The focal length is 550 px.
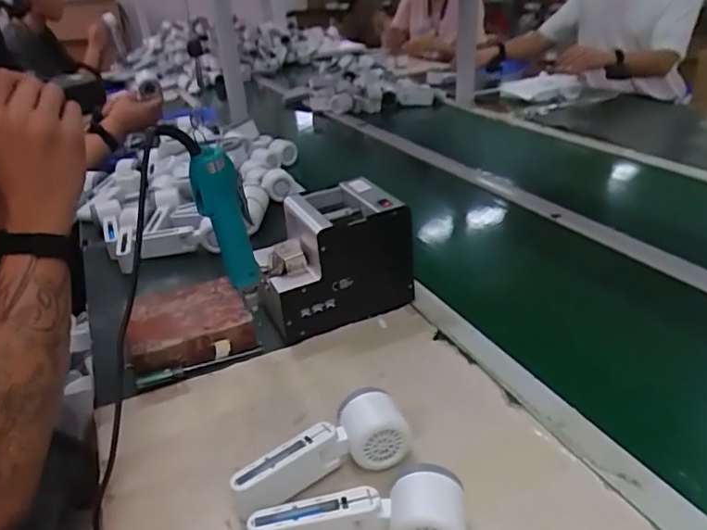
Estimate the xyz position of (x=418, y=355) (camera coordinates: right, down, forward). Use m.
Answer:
(0.075, 0.105, 0.638)

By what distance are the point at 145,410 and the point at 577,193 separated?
1.515 m

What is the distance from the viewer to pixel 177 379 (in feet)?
2.027

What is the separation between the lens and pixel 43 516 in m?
0.624

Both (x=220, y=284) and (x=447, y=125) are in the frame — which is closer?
(x=220, y=284)

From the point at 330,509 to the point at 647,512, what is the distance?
25.4 centimetres

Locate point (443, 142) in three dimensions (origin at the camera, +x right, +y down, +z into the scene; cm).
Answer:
(27.2, -37.3, 167.8)

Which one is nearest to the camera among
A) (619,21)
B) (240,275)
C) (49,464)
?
(240,275)

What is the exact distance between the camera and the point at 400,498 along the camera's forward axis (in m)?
0.428

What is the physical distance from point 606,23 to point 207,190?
4.993ft

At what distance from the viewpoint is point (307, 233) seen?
69.1cm

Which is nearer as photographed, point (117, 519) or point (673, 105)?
point (117, 519)

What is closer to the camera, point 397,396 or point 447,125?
point 397,396

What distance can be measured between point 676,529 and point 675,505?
2.2cm

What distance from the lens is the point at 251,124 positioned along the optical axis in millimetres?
1128

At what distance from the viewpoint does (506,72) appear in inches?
70.54

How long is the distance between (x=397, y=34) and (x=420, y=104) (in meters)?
0.614

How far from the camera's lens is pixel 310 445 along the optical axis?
1.571 ft

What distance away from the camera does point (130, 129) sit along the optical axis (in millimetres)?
1205

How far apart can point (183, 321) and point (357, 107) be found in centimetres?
96.4

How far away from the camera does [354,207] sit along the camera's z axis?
681 mm

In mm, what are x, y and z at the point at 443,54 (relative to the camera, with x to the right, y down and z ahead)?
(345, -814, 2132)

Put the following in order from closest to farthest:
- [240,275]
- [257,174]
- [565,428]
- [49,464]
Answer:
[565,428], [240,275], [49,464], [257,174]
